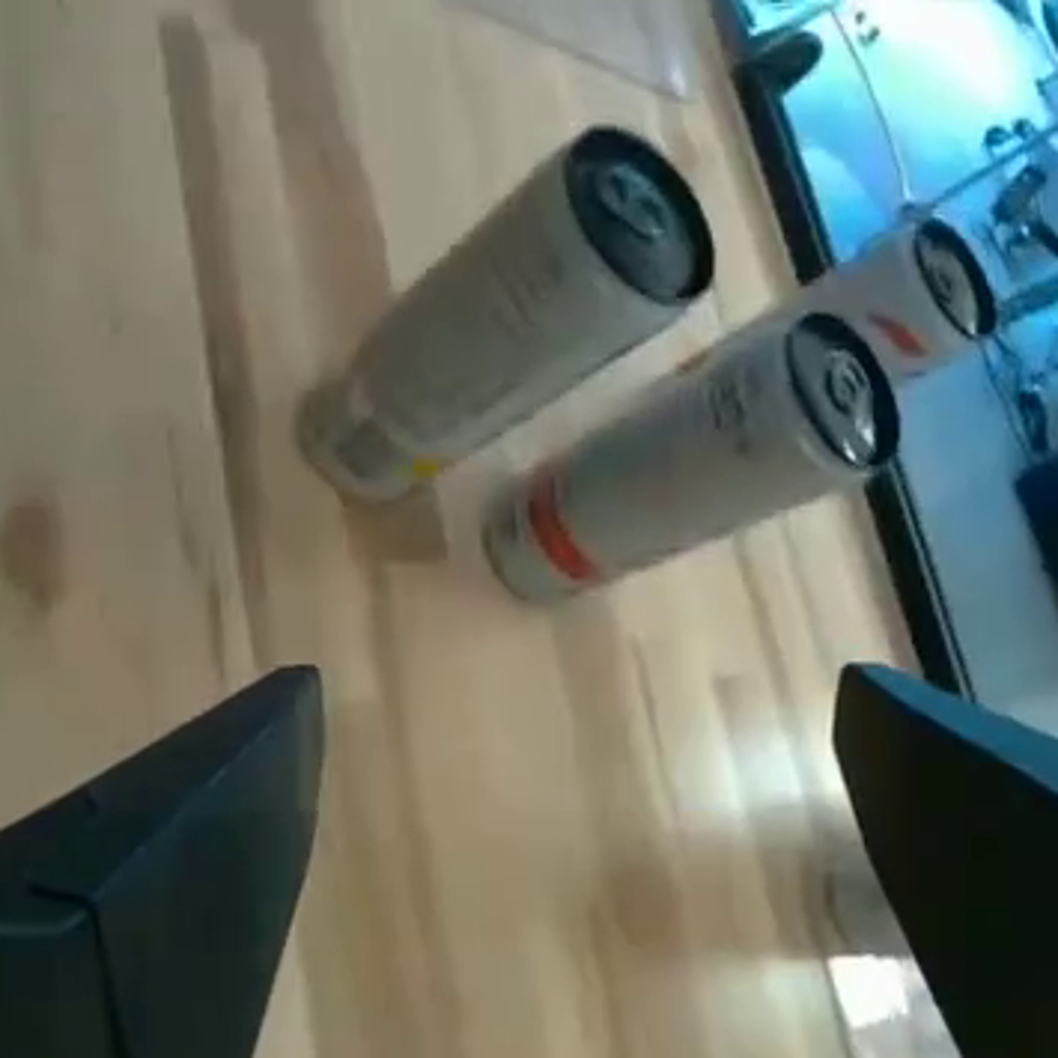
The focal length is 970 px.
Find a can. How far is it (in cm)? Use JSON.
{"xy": [576, 272], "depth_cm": 25.1}
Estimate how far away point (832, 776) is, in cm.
48.8
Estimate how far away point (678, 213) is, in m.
0.272
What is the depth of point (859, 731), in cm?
10.0
